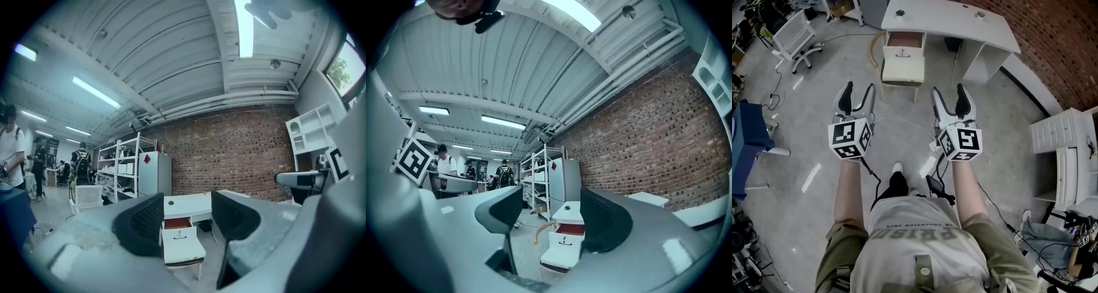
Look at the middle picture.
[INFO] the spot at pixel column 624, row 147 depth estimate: 1.13 meters
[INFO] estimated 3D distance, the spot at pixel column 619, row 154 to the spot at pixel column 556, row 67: 1.82 meters
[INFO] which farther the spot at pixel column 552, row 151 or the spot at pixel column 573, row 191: The spot at pixel column 552, row 151
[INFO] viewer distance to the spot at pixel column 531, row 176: 2.90 meters
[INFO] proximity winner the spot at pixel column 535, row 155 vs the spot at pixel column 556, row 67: The spot at pixel column 556, row 67
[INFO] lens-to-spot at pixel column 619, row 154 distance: 1.19 meters
